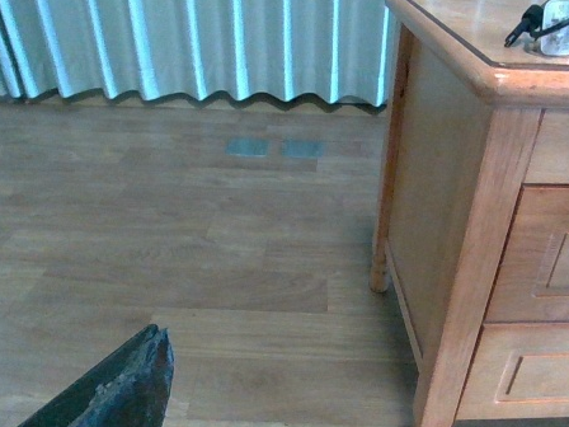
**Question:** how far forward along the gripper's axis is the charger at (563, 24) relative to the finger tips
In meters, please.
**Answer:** That'd be 0.30 meters.

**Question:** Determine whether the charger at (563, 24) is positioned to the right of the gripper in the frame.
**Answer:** yep

